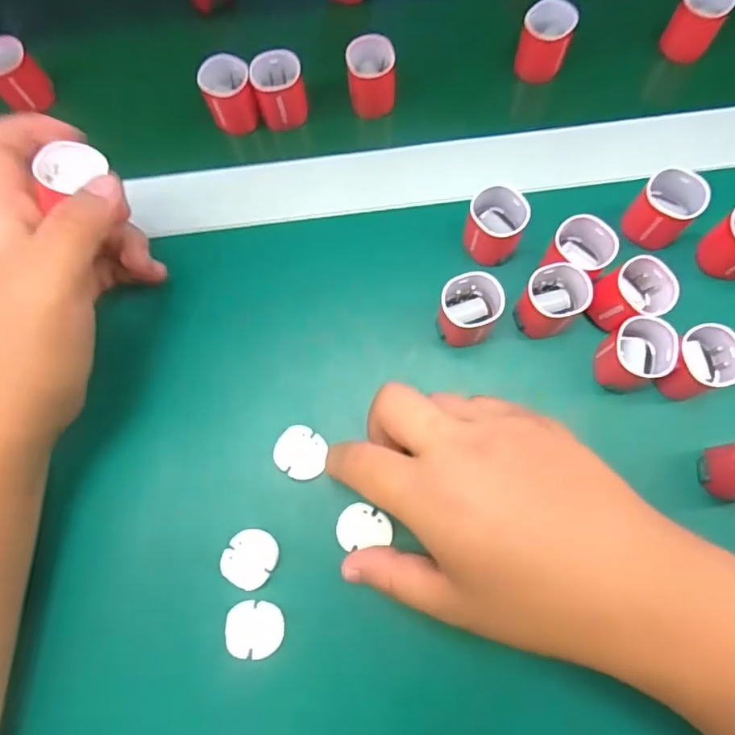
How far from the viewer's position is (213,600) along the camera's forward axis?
0.944 ft

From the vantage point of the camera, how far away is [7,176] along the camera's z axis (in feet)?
0.779

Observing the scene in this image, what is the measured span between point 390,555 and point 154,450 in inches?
5.44

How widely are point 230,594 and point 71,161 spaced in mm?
226

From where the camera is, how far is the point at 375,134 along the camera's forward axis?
38.2 cm

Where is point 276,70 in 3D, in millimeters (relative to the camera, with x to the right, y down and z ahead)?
(-57, -184, 339)

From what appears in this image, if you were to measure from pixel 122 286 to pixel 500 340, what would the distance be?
0.213 m

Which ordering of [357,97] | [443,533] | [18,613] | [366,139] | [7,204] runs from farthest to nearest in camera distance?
[366,139]
[357,97]
[18,613]
[7,204]
[443,533]

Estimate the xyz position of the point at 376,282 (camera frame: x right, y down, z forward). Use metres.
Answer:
(0.005, -0.049, 0.316)

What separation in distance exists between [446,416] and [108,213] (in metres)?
0.167

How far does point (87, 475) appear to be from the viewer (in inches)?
11.17

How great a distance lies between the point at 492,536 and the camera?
0.207 m

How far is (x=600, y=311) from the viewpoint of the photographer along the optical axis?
0.957 feet

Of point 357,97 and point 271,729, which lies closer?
point 271,729

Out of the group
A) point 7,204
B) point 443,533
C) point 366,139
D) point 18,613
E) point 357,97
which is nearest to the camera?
point 443,533

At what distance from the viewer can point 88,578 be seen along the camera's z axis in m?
0.279

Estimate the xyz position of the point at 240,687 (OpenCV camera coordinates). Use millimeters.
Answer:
(-64, 162, 279)

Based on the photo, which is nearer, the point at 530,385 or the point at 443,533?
the point at 443,533

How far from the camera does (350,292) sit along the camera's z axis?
0.317 m

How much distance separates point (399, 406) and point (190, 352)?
131mm

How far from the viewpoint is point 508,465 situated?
21.7 cm

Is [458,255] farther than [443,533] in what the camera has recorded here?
Yes

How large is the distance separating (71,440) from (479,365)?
21.8cm
